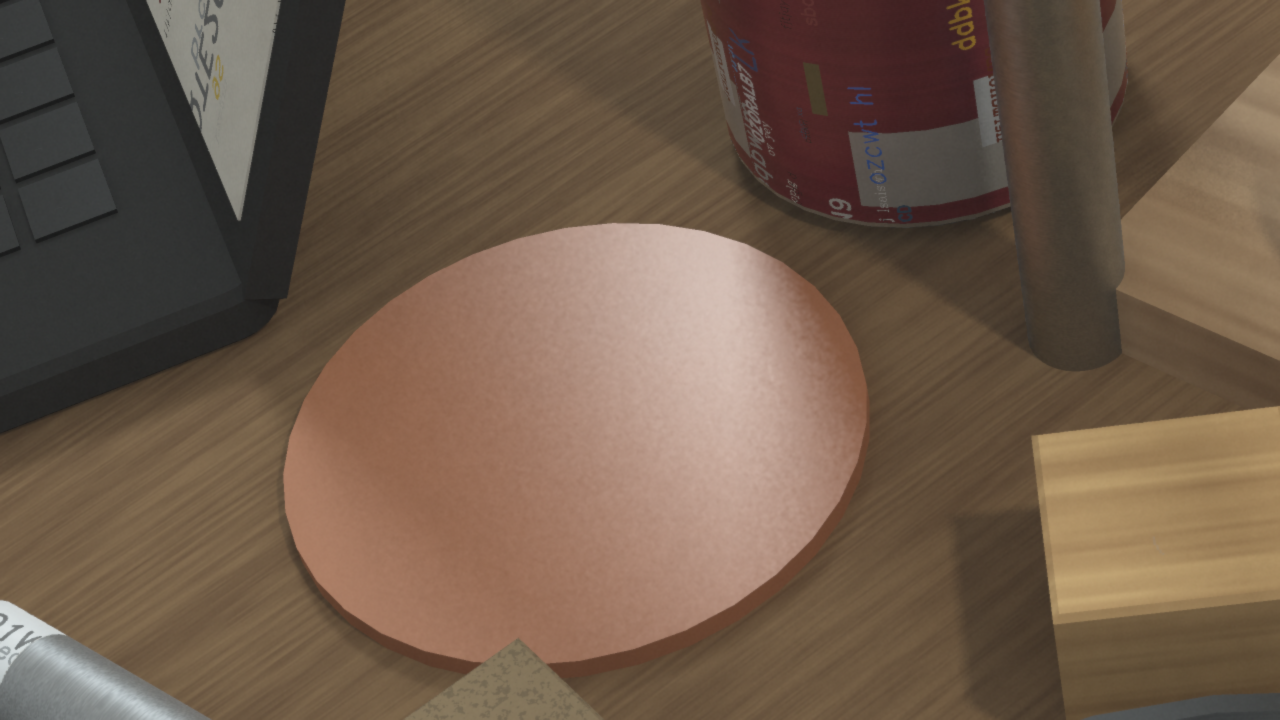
The coaster at (578, 449) to the spot at (369, 340), how far? Answer: roughly 5.0 cm
Not the pixel distance, the real one: how far is the spot at (213, 2) from the spot at (876, 69)? Answer: roughly 12.5 cm
Distance from the spot at (868, 691) to the spot at (1192, 299)? Answer: roughly 8.5 cm
Please determine how far apart the spot at (624, 627) and the spot at (1050, 325) are. Answer: roughly 8.8 cm
Give the depth of the spot at (369, 340) relative to the camera. Answer: roughly 54.1 cm
Please report the distance between the lens and the coaster at (578, 449). Answer: roughly 51.4 cm
